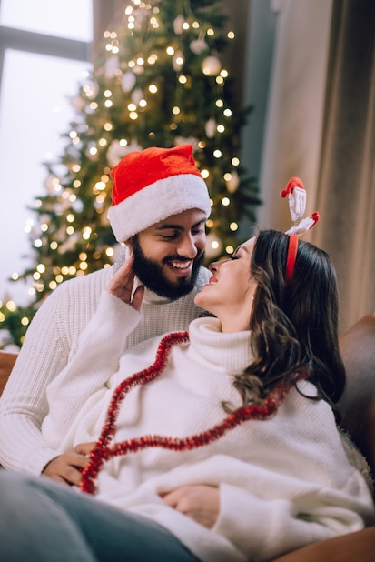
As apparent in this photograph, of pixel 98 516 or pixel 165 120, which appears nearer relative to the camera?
pixel 98 516

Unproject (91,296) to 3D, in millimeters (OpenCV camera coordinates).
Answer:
(-274, 43, 1739)

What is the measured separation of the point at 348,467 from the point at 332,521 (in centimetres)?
14

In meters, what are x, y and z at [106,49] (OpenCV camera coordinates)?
(-0.43, -1.24, 3.27)

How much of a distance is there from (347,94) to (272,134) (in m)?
1.02

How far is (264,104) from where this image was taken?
3.83 metres

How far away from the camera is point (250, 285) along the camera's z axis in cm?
147

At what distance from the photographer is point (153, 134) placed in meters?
3.01

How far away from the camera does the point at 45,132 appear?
160 inches

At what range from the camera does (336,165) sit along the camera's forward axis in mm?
2719

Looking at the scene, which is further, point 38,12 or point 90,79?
point 38,12

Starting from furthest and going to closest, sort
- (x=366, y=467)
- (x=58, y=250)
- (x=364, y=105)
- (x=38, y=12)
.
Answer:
(x=38, y=12), (x=58, y=250), (x=364, y=105), (x=366, y=467)

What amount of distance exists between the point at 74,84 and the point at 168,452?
3.44m

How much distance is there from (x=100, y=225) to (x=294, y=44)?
5.23 feet

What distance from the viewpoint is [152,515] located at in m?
1.11

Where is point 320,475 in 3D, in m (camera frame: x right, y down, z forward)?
(0.26, 0.38, 1.20)

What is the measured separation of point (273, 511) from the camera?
1.11 m

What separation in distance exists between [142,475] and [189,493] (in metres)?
0.15

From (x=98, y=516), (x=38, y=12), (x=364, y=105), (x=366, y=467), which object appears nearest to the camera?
(x=98, y=516)

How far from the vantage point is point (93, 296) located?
1739mm

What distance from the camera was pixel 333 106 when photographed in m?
2.75

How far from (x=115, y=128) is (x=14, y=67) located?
4.49ft

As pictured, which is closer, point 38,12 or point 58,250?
point 58,250
